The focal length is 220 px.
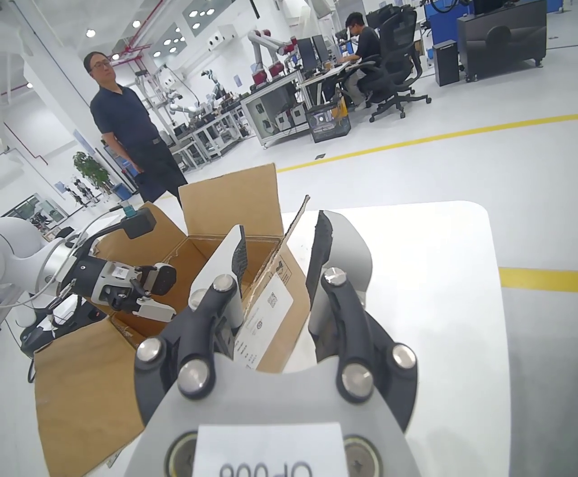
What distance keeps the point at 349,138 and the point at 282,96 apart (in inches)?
64.93

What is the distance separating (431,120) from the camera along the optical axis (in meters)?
2.070

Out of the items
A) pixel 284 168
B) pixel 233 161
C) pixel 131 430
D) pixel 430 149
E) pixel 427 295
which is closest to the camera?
pixel 131 430

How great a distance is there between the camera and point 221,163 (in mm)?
4382

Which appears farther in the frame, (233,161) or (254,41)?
(233,161)

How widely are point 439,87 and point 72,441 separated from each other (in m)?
3.907

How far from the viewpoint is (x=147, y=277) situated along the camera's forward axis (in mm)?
357

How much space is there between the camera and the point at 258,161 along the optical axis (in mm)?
3421

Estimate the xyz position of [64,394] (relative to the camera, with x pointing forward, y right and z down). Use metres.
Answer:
(0.234, -0.255, 0.191)

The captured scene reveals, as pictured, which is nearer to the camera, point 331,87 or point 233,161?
point 331,87

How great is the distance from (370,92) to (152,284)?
11.382 feet

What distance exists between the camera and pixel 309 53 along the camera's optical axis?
263.7 centimetres

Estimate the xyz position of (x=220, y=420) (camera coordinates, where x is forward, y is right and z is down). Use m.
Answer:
(0.054, -0.015, 0.048)

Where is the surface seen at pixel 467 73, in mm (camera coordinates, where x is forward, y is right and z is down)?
(2311, 2217, -1885)

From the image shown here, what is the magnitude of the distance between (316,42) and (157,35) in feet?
18.485

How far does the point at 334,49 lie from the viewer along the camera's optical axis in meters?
3.465

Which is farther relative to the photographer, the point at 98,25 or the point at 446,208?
the point at 98,25

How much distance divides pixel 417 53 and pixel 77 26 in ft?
23.036

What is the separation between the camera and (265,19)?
4980 mm

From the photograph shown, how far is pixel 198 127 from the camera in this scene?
4.695 metres

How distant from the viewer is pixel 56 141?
5.210 meters

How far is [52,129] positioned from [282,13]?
643.7cm

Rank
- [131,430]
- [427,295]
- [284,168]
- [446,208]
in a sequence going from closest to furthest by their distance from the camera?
[131,430] → [427,295] → [446,208] → [284,168]
